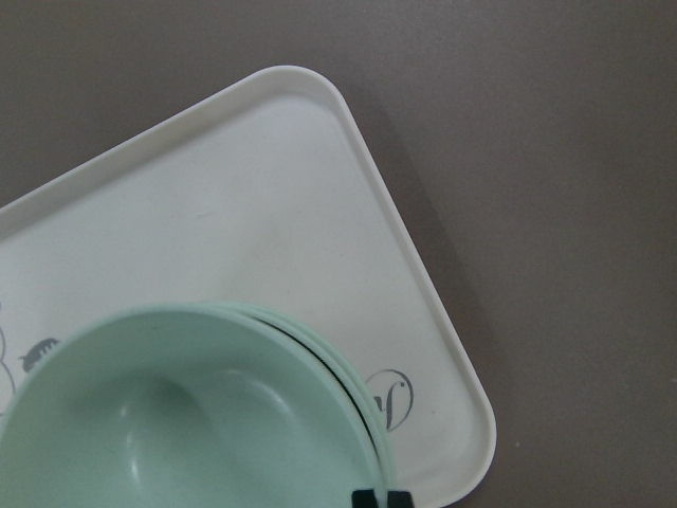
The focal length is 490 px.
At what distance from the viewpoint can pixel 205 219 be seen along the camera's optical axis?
254 mm

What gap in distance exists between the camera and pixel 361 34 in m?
0.249

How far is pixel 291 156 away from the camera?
249 mm

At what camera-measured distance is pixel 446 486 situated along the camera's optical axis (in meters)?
0.222

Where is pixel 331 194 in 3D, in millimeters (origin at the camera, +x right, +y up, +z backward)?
(-4, 29, -244)

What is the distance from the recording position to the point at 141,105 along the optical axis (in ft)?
0.872

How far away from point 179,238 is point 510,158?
17.1 cm

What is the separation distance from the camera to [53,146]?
272mm

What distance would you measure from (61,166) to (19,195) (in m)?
0.030

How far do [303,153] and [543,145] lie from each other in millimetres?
116

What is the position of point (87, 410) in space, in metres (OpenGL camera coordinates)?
(-0.104, -0.065, -0.202)

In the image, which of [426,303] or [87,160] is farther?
[87,160]

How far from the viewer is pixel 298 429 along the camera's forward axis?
0.684 feet

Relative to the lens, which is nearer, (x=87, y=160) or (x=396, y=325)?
(x=396, y=325)

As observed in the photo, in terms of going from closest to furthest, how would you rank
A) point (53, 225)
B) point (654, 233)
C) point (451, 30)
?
point (654, 233), point (451, 30), point (53, 225)

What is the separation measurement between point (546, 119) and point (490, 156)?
0.031 meters

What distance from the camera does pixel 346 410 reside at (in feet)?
0.657
